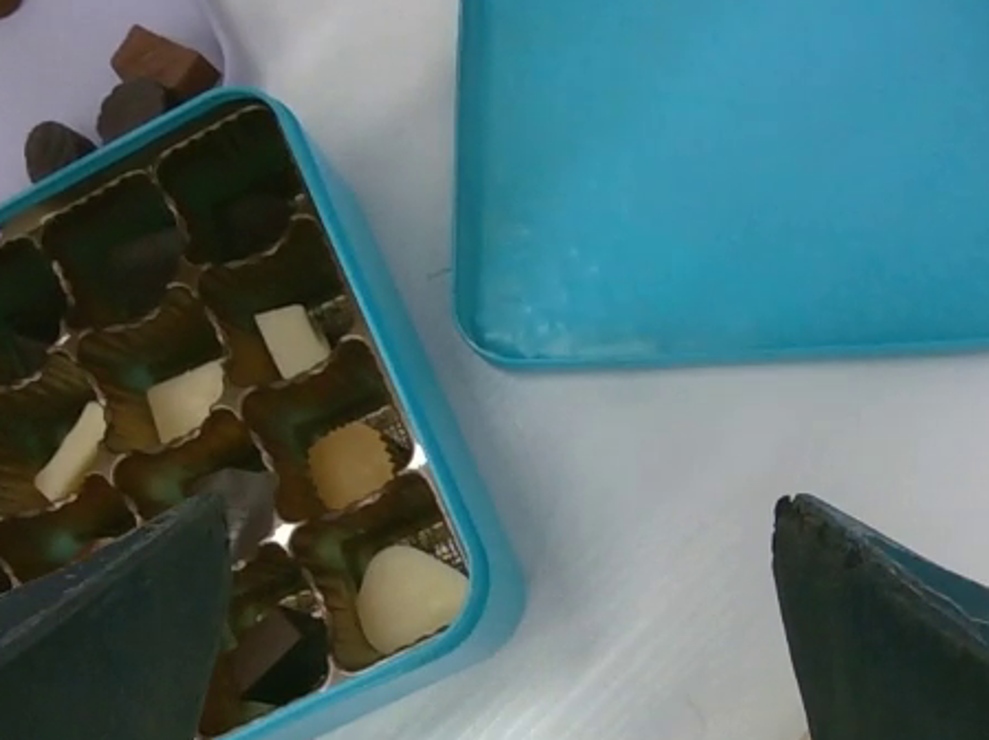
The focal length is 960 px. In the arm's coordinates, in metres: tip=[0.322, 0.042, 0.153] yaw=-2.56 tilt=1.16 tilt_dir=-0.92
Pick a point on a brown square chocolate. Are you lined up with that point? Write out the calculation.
Brown square chocolate: pixel (146, 60)
Spot straight below the gripper: (586, 588)
Error right in the image ~ -0.156 m
Error up in the image ~ 0.194 m
Image right, in the arm's axes = (cos(yaw), sin(yaw)) = (cos(-2.56), sin(-2.56)) = (-0.836, -0.549)
Image up, in the arm's axes = (-sin(yaw), cos(yaw)) = (0.549, -0.836)
Move = error right * image right + error up * image up = -0.156 * (-0.836, -0.549) + 0.194 * (0.549, -0.836) = (0.237, -0.077) m
Target = tip + move = (0.322, 0.042) + (0.237, -0.077) = (0.559, -0.035) m
Length of the move = sqrt(0.237**2 + (-0.077)**2) = 0.249 m
Lined up (within 0.02 m)? 0.249 >= 0.02, so no
